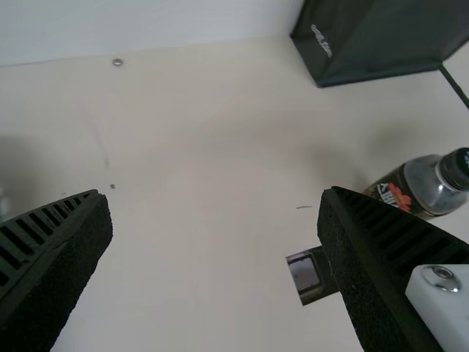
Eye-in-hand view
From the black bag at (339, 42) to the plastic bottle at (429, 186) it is 10 in.
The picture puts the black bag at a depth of 17 in.
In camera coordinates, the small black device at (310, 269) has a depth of 14 in.
